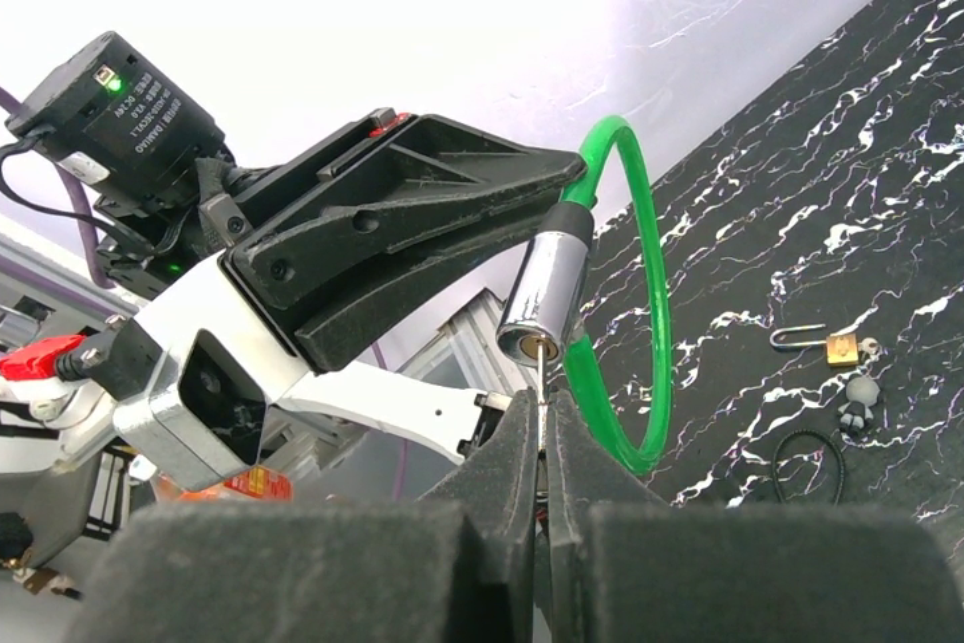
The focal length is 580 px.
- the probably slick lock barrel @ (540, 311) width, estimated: 19 millimetres
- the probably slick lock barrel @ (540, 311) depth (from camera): 164 millimetres
